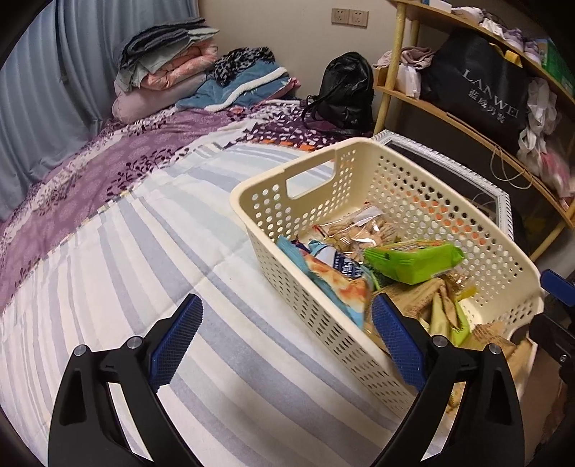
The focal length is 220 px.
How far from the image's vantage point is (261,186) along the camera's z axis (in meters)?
0.19

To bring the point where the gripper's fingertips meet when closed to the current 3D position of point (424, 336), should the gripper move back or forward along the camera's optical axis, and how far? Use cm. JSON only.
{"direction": "back", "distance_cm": 6.1}

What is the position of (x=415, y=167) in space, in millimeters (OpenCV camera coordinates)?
(143, -74, 204)

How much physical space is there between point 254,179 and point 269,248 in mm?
73

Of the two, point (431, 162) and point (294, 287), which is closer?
point (294, 287)

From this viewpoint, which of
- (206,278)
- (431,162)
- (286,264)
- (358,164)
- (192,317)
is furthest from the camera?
(431,162)

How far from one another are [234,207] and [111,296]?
226 mm

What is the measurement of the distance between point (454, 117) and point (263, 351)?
690 millimetres

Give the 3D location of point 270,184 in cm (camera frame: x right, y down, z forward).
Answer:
(-1.3, -4.6, 19.2)

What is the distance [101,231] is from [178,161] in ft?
1.10

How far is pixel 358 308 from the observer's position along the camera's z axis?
0.12m

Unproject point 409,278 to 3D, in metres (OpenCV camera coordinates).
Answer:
(0.093, 0.032, 0.145)

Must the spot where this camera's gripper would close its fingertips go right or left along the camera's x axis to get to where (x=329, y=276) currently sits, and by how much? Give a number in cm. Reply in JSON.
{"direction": "right", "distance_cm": 2.7}

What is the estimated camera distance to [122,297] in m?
0.22

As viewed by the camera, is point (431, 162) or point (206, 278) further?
point (431, 162)

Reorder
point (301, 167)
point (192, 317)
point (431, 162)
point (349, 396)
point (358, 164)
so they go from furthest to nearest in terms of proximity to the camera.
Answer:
1. point (431, 162)
2. point (358, 164)
3. point (301, 167)
4. point (349, 396)
5. point (192, 317)

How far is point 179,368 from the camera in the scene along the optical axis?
170mm

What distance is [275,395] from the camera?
15.7cm

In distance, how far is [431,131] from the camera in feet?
2.21

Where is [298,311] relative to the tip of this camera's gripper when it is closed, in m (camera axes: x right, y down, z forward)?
(0.013, 0.035, 0.064)

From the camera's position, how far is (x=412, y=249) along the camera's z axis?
0.498ft

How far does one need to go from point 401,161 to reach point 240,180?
25.6 cm

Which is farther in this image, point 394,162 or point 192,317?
point 394,162

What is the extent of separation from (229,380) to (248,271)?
0.12 meters

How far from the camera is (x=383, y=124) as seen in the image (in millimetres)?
575

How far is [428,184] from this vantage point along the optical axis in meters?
0.20

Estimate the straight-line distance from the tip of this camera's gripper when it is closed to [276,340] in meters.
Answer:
0.09
